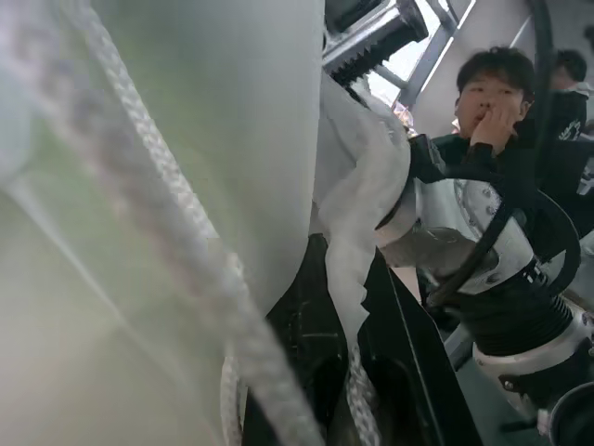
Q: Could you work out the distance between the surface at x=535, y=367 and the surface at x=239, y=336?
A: 8.8 inches
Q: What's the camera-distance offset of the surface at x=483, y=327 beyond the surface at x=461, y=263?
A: 1.7 inches
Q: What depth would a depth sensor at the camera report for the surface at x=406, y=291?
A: 2.6 inches
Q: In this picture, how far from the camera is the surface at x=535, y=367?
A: 8.6 inches
